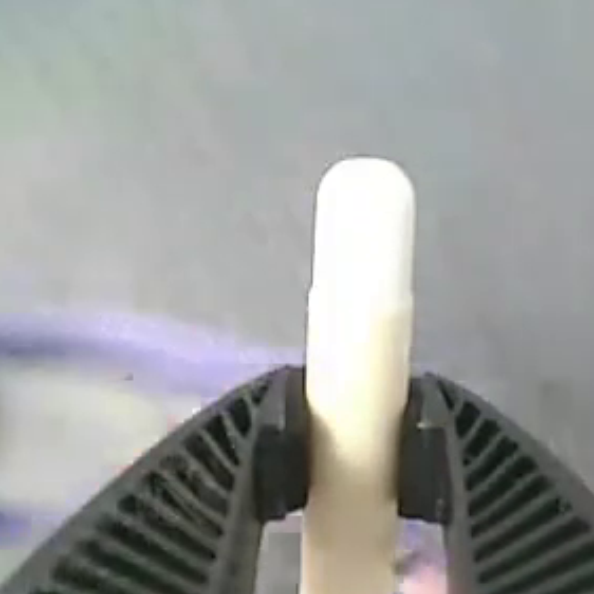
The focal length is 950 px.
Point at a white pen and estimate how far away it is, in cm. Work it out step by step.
Location: (356, 373)
Edges: (310, 453), (396, 456)
Size in the image = sqrt((396 - 310)^2 + (456 - 453)^2) = 86 px
Actual size: about 1.1 cm
Distance from the camera = focal length * actual size / size in the image = 950 * 1.1 / 86 = 12.2 cm
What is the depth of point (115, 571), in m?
0.090
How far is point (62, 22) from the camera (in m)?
0.535
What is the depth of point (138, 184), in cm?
47.1
